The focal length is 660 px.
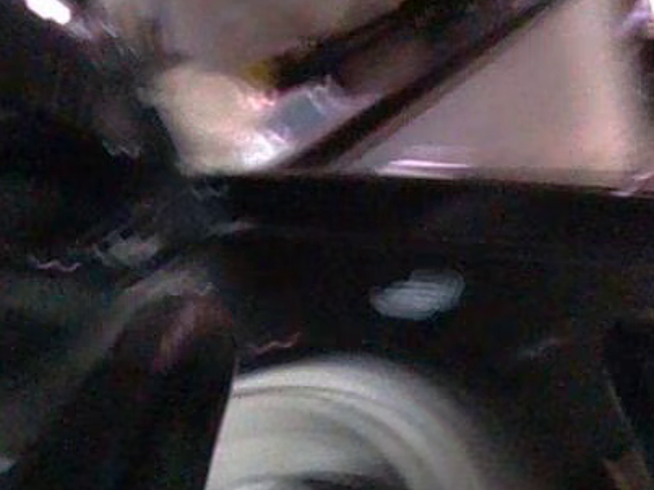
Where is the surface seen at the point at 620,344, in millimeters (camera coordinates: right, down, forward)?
(45, 15, 98)

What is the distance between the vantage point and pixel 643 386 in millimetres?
90

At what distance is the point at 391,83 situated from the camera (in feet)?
2.94

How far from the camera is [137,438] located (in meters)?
0.07

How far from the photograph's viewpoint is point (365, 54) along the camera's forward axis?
89.6 centimetres

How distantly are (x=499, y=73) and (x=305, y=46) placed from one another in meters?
0.27

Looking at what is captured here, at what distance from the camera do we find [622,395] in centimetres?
9.8

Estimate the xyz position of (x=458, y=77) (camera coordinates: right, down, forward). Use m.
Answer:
(0.180, -0.228, 0.898)

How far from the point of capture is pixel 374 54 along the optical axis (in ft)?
2.95

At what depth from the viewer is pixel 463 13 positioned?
0.92 m

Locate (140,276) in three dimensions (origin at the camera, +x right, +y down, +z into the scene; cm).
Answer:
(-11.9, 2.1, 43.3)

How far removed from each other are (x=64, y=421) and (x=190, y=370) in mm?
19

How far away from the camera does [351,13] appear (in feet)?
3.06

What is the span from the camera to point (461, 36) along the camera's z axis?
35.75 inches
